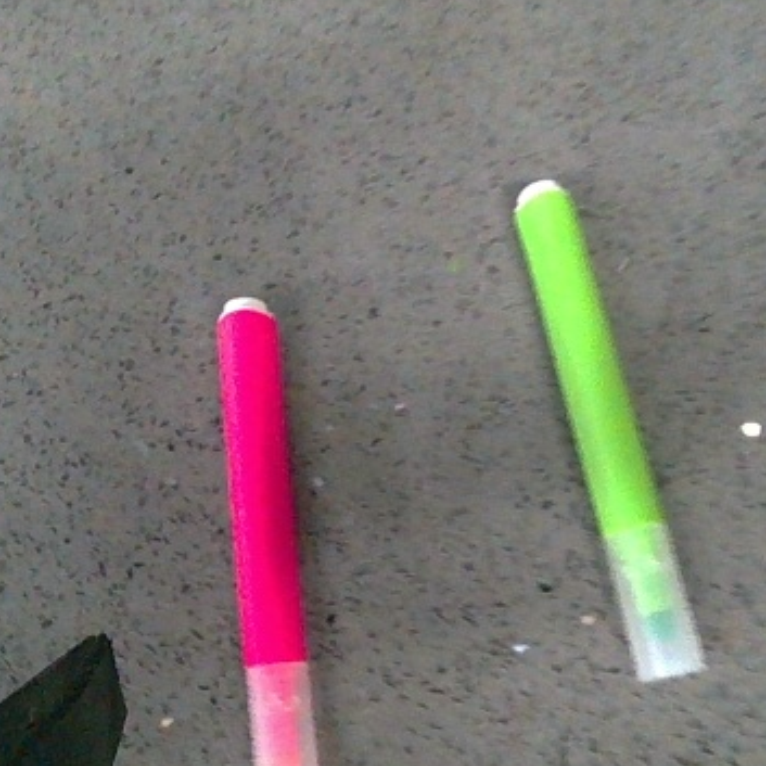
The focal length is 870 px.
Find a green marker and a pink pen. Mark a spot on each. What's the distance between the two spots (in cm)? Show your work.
Green marker: pixel (615, 465), depth ≈ 20.6 cm
Pink pen: pixel (248, 339), depth ≈ 22.3 cm
Offset across the image ≈ 9.6 cm
Depth offset = 22.3 - 20.6 = 1.7 cm
Total distance = √(offset across the image² + depth offset²) = √(9.6² + 1.7²) = 9.7 cm
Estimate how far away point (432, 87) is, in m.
0.252
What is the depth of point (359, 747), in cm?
20.7
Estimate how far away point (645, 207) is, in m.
0.235
